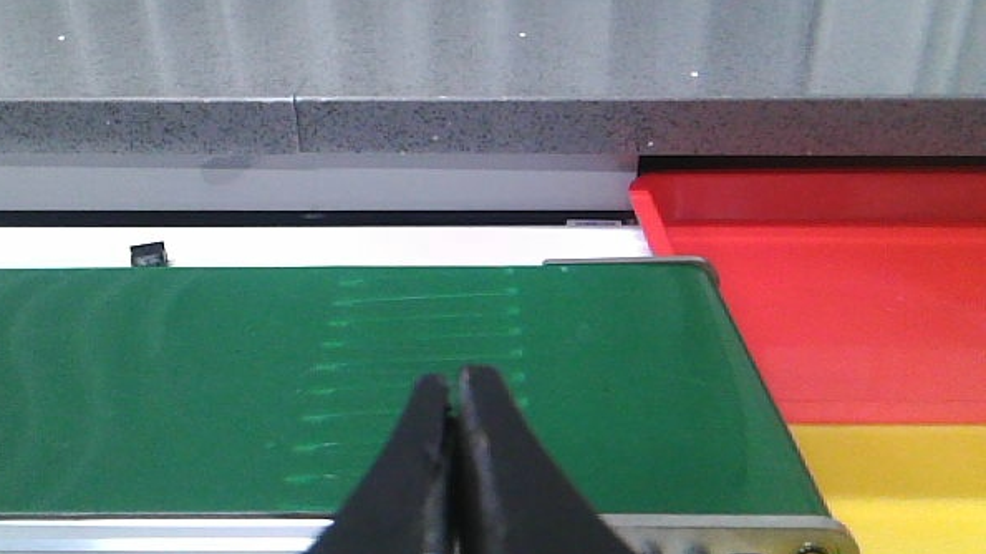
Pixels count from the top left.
<question>The gripper must shift which way to line up with the red plastic tray @ (x=854, y=297), left or right? Reply in plain English.</question>
<answer>Relative to the gripper, the red plastic tray @ (x=854, y=297) is on the right.</answer>
<question>how far ahead along the gripper direction is the red plastic tray @ (x=854, y=297)
Reply in plain English.</question>
<answer>Only counting the approach direction, the red plastic tray @ (x=854, y=297) is forward of the fingertip plane by 0.323 meters.</answer>
